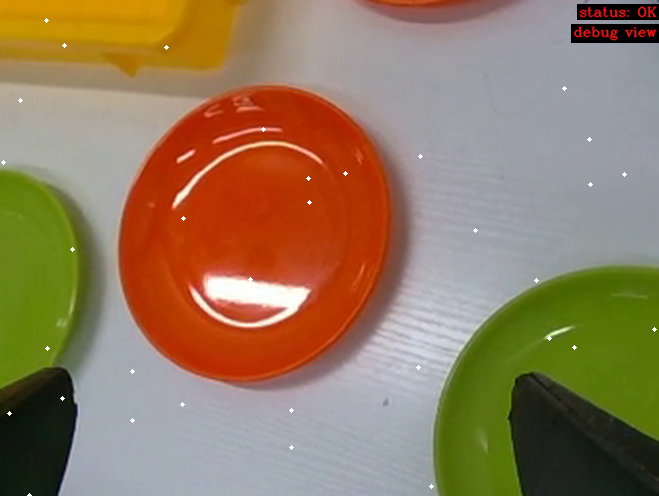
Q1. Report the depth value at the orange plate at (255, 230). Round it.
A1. roughly 39 cm

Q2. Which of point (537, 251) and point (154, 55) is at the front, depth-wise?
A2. point (537, 251)

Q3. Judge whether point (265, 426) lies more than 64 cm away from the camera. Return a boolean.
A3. false

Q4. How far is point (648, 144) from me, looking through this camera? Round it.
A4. roughly 34 cm

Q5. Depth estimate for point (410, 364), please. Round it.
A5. roughly 35 cm

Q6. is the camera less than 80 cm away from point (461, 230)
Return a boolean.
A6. true

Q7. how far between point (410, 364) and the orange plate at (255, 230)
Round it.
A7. roughly 11 cm

